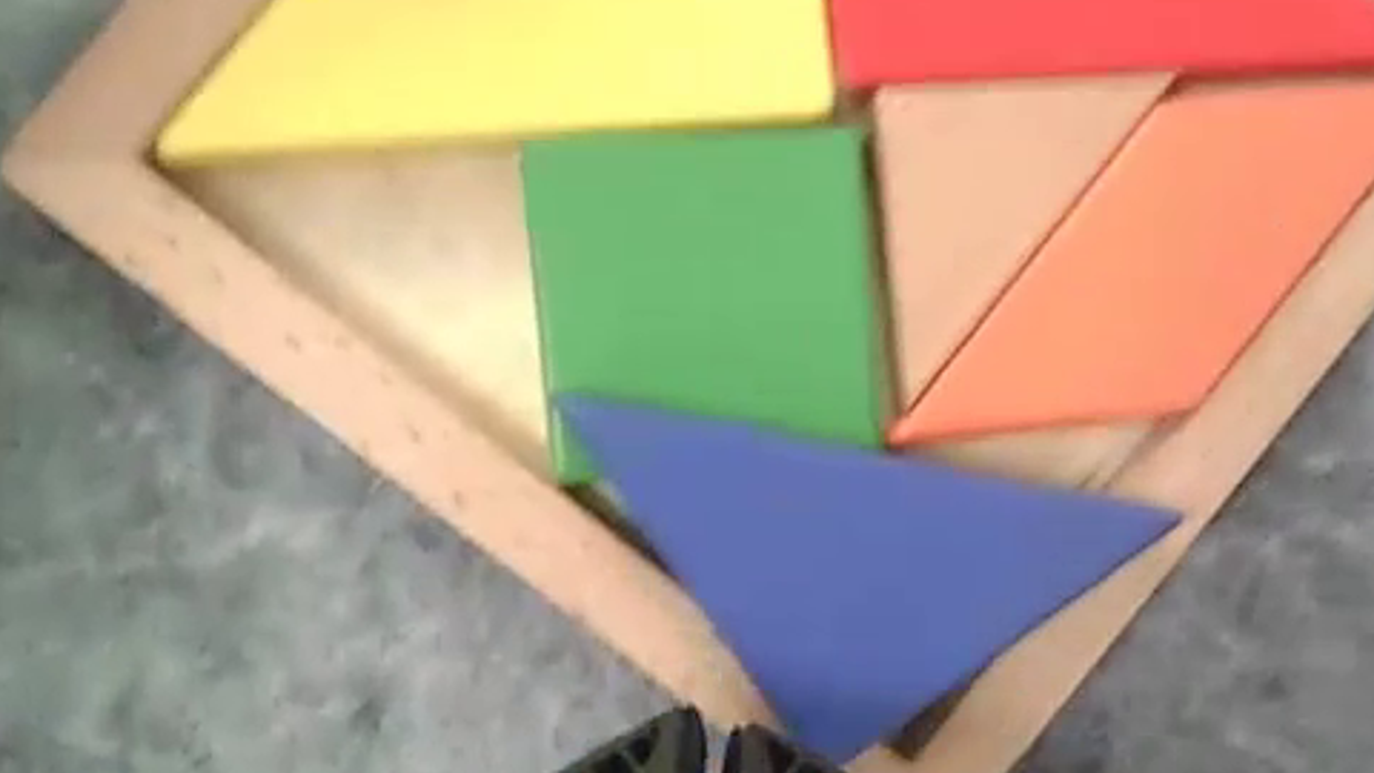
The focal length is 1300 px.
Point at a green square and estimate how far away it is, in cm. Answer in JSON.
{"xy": [699, 284], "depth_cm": 13.9}
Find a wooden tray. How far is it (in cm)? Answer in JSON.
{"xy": [301, 342], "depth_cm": 13.3}
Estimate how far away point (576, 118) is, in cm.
13.5
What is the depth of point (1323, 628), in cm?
16.0
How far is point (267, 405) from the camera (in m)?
0.142
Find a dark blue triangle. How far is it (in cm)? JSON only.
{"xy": [863, 568], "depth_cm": 13.9}
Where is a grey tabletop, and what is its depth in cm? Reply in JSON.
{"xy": [156, 722], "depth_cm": 14.3}
